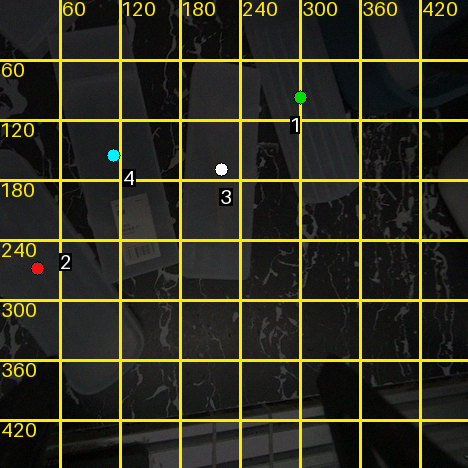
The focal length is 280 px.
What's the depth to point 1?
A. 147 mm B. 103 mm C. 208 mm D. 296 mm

D. 296 mm

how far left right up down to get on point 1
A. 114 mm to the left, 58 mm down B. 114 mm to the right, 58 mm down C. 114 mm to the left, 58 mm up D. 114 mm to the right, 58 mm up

D. 114 mm to the right, 58 mm up

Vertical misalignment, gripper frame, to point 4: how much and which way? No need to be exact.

19 mm up

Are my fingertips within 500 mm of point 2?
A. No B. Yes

B. Yes

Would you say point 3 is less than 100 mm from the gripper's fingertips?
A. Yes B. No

B. No

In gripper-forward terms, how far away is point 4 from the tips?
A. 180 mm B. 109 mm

A. 180 mm

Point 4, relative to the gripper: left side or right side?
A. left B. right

A. left

